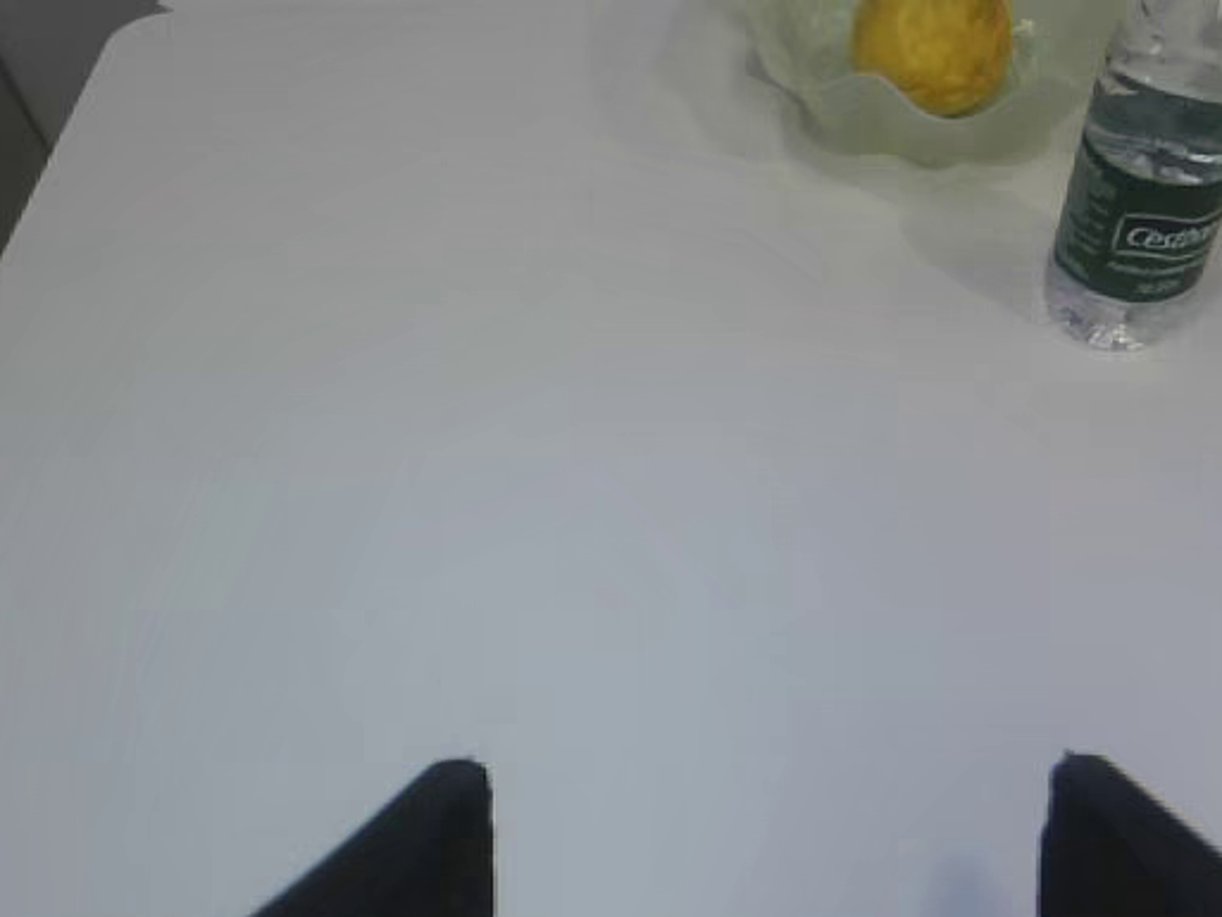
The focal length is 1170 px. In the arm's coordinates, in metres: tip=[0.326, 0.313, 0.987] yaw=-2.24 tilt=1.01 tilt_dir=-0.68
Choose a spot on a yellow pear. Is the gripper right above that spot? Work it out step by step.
Yellow pear: at (944, 48)
Where the gripper would land: below the image
Error right in the image ≈ 0.079 m
Error up in the image ≈ 0.400 m
Image right, in the arm's axes = (cos(yaw), sin(yaw)) = (cos(-2.24), sin(-2.24)) = (-0.620, -0.784)
Image up, in the arm's axes = (-sin(yaw), cos(yaw)) = (0.784, -0.620)
Move = error right × image right + error up × image up = 0.079 × (-0.620, -0.784) + 0.400 × (0.784, -0.620) = (0.265, -0.310) m
Goal = tip + move = (0.326, 0.313) + (0.265, -0.310) = (0.591, 0.003) m
Length of the move = √(0.265² + (-0.310)²) = 0.408 m
Lined up (within 0.02 m)? 0.408 ≥ 0.02, so no
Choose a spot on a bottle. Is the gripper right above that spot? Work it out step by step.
Bottle: at (1192, 65)
Where the gripper would land: below the image
Error right in the image ≈ 0.132 m
Error up in the image ≈ 0.281 m
Image right, in the arm's axes = (cos(yaw), sin(yaw)) = (cos(-2.24), sin(-2.24)) = (-0.620, -0.784)
Image up, in the arm's axes = (-sin(yaw), cos(yaw)) = (0.784, -0.620)
Move = error right × image right + error up × image up = 0.132 × (-0.620, -0.784) + 0.281 × (0.784, -0.620) = (0.138, -0.278) m
Goal = tip + move = (0.326, 0.313) + (0.138, -0.278) = (0.464, 0.035) m
Length of the move = √(0.138² + (-0.278)²) = 0.310 m
Lined up (within 0.02 m)? 0.310 ≥ 0.02, so no
